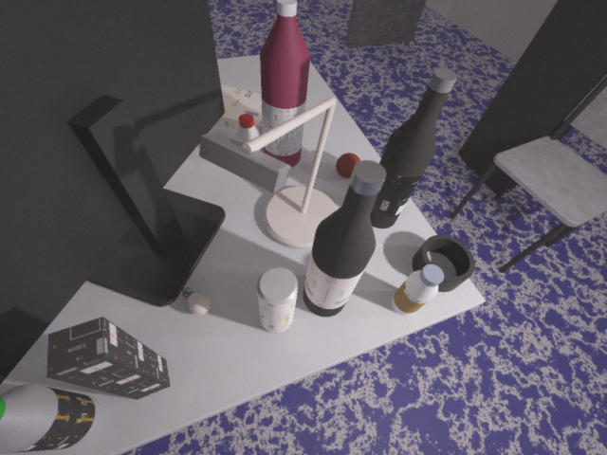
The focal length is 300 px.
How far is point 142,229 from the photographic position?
468mm

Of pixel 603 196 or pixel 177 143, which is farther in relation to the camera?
pixel 603 196

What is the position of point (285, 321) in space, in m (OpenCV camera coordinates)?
(-0.026, 0.139, 0.440)

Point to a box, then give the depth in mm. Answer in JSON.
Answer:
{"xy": [105, 360], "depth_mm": 267}

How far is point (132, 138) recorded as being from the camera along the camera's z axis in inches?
14.47

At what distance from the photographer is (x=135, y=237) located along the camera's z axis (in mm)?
544

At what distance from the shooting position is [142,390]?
38.5 cm

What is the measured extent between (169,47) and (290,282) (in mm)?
367

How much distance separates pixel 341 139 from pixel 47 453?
0.763 metres

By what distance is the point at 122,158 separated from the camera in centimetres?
36.3

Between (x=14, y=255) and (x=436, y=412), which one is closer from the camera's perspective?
(x=14, y=255)

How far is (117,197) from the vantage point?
1.342 feet

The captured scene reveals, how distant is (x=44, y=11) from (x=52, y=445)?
441mm

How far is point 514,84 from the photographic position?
1609 millimetres

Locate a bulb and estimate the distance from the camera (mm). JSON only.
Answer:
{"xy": [196, 301], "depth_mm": 464}

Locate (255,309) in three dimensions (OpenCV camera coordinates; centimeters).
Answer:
(-8.0, 13.6, 49.7)

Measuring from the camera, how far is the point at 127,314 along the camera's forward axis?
47.6 cm

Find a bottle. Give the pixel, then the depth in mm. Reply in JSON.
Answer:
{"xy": [284, 81], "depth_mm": 517}

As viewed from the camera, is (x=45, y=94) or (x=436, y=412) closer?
(x=45, y=94)

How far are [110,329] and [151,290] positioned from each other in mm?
215
